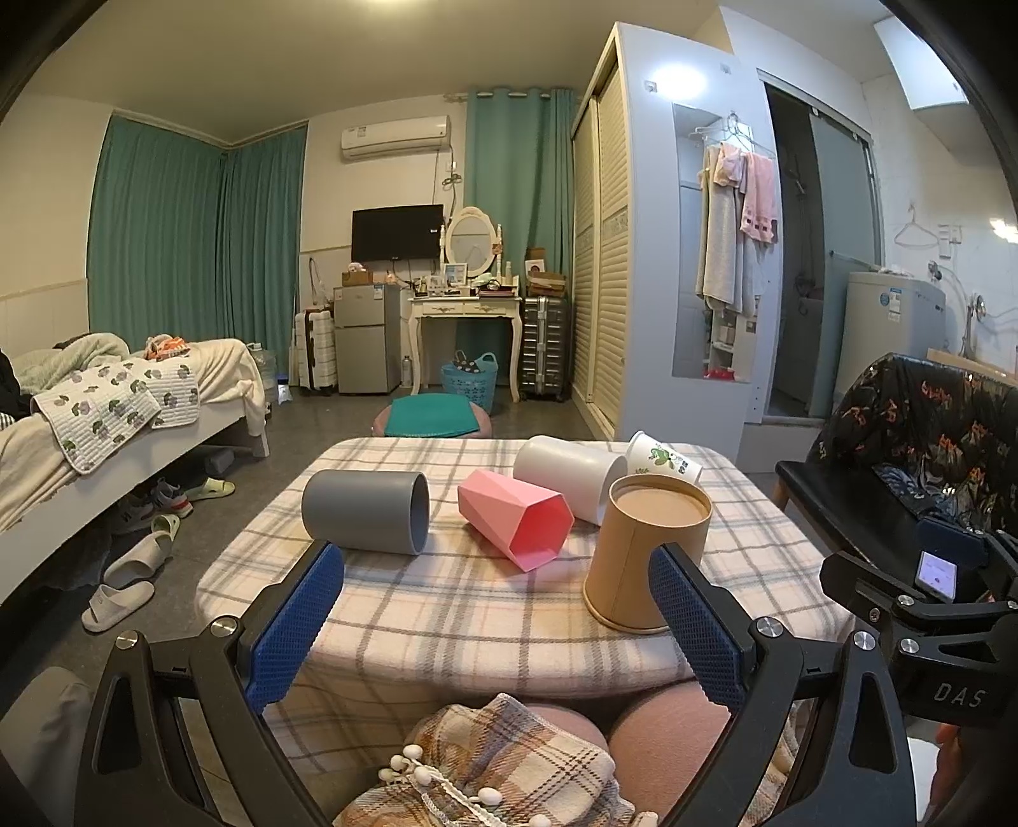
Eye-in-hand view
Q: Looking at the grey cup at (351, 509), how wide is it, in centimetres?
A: about 6.7 cm
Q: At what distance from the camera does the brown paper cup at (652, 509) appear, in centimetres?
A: about 23.9 cm
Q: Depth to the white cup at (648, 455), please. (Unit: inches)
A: about 15.2 in
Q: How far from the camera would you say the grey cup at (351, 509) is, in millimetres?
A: about 298 mm
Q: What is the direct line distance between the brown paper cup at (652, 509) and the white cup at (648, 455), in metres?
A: about 0.161 m
